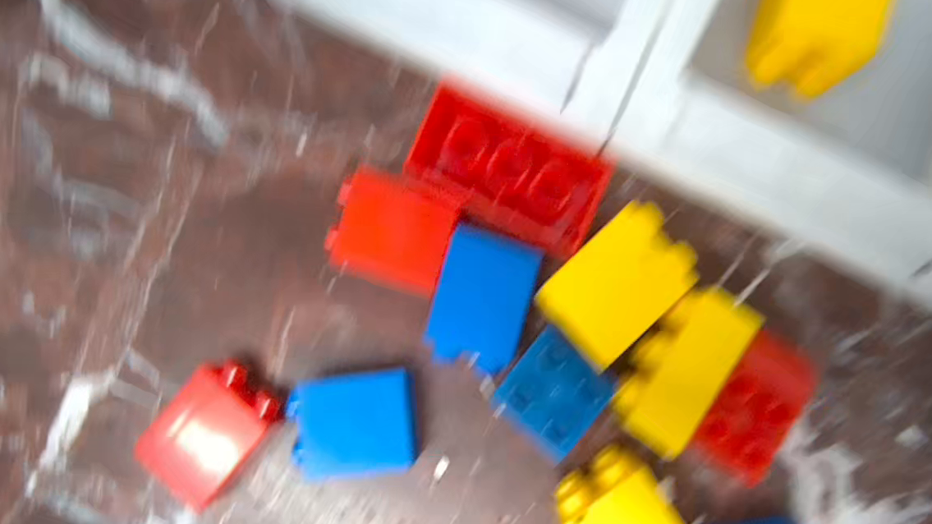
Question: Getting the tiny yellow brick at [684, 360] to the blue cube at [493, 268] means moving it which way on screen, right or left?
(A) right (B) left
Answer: (B) left

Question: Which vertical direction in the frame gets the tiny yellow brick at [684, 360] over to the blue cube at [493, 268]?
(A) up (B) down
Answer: (A) up

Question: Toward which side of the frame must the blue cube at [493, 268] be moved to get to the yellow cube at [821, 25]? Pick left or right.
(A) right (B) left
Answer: (A) right

